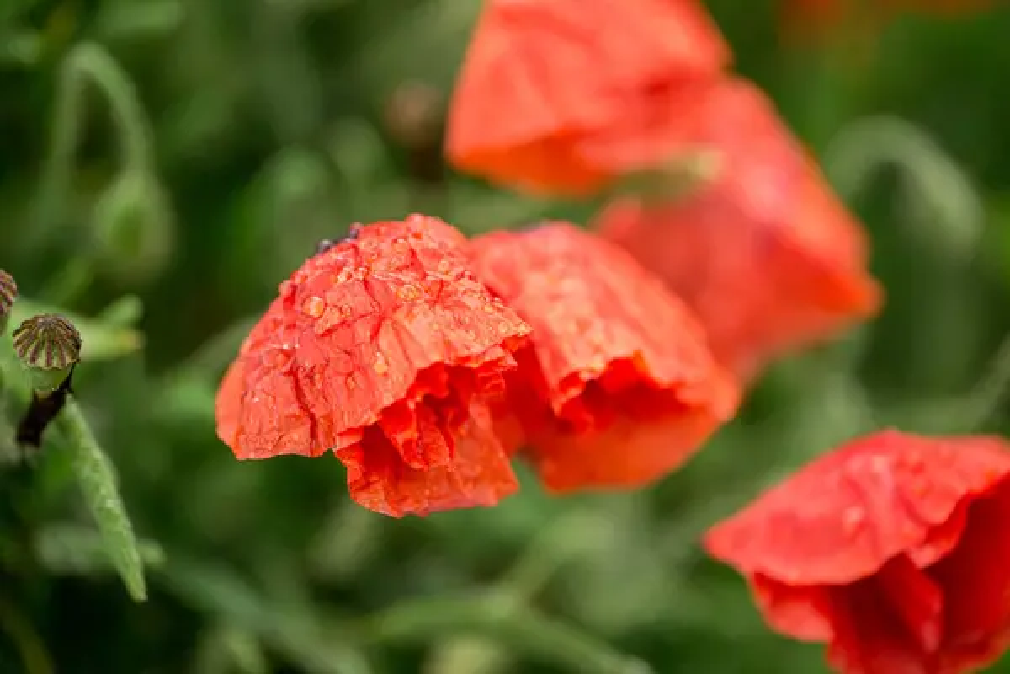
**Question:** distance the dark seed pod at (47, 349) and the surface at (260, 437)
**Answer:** 4 centimetres

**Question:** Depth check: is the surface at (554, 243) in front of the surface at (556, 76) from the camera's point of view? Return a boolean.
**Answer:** true

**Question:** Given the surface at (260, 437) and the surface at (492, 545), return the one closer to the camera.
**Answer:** the surface at (260, 437)

